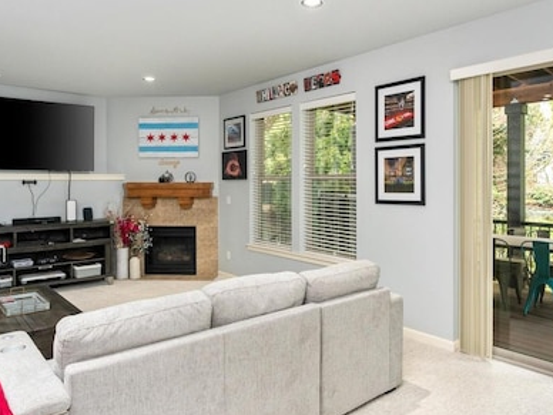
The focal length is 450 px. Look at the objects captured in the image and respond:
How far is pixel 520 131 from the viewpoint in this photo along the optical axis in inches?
127

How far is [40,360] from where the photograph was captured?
6.37 feet

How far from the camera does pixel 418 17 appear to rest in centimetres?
327

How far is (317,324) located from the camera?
7.92ft

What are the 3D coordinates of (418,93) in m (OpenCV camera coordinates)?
(1.21, -0.97, 3.70)

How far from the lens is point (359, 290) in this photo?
9.00 ft

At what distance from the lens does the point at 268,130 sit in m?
5.66

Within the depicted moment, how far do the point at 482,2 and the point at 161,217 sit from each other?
4.99 meters

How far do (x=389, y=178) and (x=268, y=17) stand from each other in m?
1.72

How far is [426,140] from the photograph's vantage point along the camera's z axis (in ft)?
12.1

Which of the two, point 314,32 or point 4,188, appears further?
point 4,188

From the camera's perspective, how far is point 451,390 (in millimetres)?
2907

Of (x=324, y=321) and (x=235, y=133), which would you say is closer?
(x=324, y=321)

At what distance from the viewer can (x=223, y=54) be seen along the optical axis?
4380 millimetres

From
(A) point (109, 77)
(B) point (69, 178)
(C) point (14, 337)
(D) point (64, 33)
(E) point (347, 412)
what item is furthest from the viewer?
(B) point (69, 178)

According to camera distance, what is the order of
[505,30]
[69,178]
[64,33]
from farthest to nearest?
1. [69,178]
2. [64,33]
3. [505,30]

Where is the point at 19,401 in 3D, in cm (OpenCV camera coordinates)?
(-85, 64, 161)

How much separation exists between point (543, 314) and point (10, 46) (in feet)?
16.3

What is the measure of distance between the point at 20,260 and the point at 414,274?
15.3 feet

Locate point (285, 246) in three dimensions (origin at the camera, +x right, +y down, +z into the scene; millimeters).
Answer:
(127, 456, 5462)

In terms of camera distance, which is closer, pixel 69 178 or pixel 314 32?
pixel 314 32

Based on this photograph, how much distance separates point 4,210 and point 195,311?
195 inches

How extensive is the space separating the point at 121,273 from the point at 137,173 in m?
1.43
